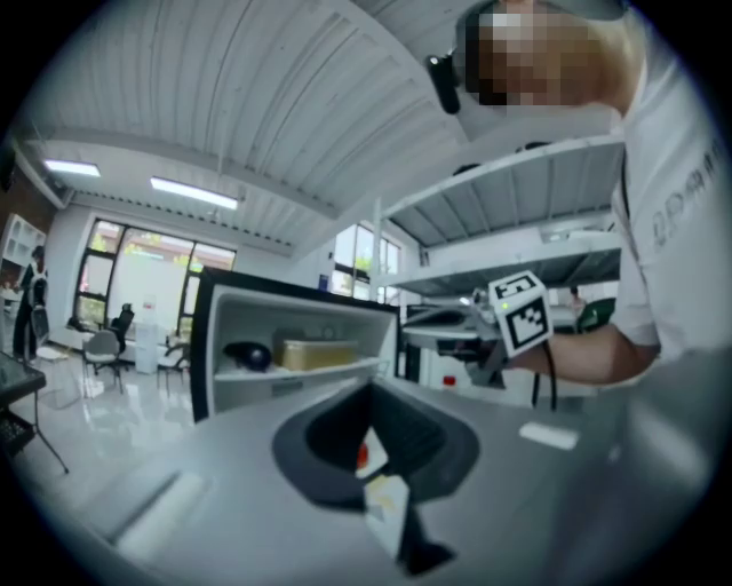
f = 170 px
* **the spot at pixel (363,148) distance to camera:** 5 feet
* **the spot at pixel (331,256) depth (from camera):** 15 feet
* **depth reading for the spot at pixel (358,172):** 6 feet
